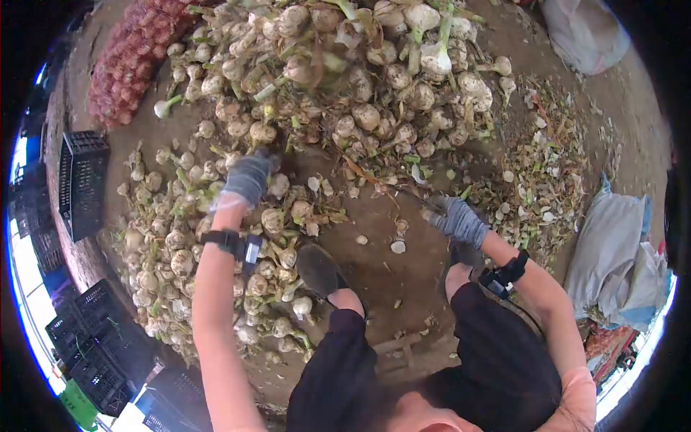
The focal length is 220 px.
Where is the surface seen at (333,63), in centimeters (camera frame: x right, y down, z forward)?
(-1.6, -21.9, 25.5)

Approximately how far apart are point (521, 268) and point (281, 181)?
50.1 centimetres

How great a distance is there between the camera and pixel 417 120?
0.403 meters

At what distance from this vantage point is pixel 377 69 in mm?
308

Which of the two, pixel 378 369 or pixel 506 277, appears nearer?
pixel 506 277

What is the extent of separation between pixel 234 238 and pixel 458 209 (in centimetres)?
37.6

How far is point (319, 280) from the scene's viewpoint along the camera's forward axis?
492 millimetres

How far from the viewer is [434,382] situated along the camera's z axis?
1.331ft

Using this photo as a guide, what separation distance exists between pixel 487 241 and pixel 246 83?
1.603 ft

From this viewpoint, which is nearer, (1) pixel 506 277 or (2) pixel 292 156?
(1) pixel 506 277

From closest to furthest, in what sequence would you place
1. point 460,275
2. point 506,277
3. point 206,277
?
point 206,277 → point 506,277 → point 460,275

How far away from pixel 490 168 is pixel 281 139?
19.04 inches

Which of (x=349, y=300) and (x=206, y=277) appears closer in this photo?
(x=206, y=277)

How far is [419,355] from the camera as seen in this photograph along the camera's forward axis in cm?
57.5

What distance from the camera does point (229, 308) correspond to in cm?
26.3

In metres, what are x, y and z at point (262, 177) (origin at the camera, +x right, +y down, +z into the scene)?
(-0.147, -0.074, 0.370)

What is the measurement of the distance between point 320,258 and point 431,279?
289 mm

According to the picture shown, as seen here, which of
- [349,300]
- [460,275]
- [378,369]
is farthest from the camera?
[378,369]

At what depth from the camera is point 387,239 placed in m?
0.506

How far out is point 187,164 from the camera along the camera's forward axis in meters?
0.466

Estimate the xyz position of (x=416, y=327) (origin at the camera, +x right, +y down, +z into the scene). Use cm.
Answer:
(21.1, 31.8, 57.2)

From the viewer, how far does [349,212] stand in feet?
1.625

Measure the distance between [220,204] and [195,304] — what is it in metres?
0.165
